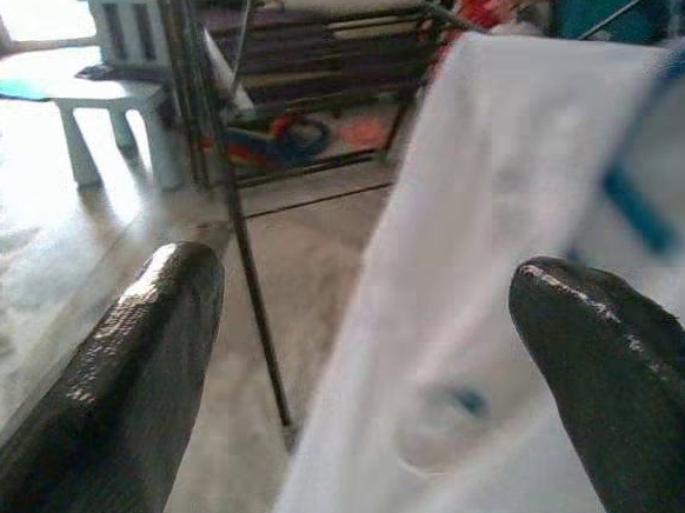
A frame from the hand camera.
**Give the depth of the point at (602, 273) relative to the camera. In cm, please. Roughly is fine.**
9 centimetres from the camera.

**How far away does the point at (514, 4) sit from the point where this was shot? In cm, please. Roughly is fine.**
The camera is 106 centimetres from the point at (514, 4).

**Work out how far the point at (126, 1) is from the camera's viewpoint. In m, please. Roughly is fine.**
It's 1.21 metres away.

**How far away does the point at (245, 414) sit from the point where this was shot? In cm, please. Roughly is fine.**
Maybe 86 centimetres.

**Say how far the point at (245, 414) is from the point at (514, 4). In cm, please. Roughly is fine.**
104 centimetres or so.

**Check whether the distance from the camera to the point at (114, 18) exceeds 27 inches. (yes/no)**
yes

